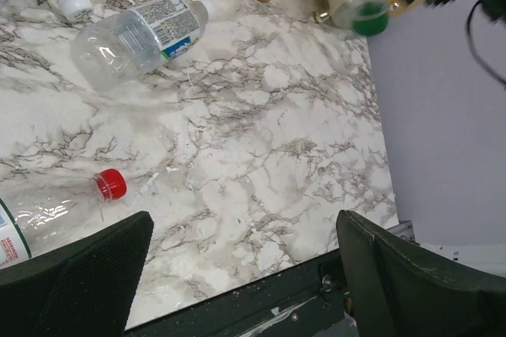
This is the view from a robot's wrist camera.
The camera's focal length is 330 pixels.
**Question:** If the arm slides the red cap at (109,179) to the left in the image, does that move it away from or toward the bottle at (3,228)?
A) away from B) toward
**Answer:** B) toward

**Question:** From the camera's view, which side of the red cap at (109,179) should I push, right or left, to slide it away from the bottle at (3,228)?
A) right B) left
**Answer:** B) left

